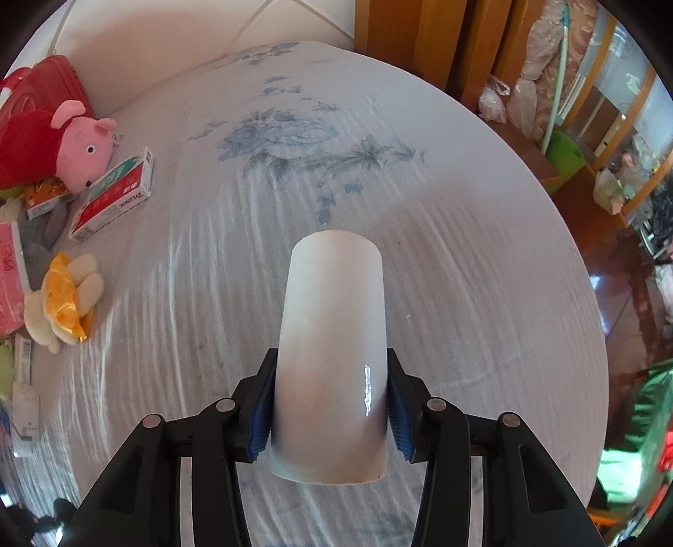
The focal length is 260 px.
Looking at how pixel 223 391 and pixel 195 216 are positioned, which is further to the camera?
pixel 195 216

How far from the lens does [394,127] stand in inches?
8.24

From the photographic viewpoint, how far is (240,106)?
0.764 feet

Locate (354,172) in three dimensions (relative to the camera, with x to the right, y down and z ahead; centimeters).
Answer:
(1.8, -8.8, 18.5)

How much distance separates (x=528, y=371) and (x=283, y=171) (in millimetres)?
232

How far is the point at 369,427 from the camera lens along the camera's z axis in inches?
3.12

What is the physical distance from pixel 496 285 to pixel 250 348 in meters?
0.163

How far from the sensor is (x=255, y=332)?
0.142m

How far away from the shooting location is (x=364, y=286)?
0.346 feet

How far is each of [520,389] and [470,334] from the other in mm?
55

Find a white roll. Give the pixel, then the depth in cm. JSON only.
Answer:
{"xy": [332, 358], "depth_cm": 8.9}

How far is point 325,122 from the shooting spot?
21.2 centimetres

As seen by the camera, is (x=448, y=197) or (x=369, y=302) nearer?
(x=369, y=302)

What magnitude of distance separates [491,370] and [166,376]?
0.201 metres

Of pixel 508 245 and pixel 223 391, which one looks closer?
pixel 223 391

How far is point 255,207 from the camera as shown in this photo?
17.4cm

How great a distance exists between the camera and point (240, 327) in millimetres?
143

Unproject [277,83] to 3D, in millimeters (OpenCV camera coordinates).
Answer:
(-69, -264, 253)
